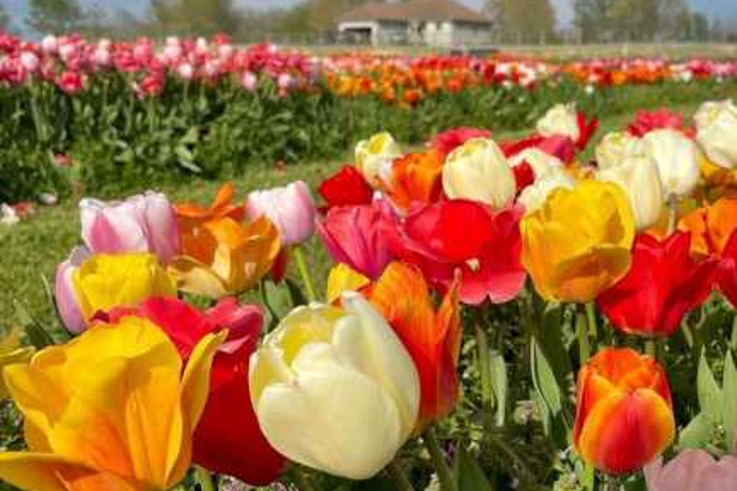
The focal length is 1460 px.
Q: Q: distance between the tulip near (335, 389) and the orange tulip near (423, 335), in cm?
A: 7
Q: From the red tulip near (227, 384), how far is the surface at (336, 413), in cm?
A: 7
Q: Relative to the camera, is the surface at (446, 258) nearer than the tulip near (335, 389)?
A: no
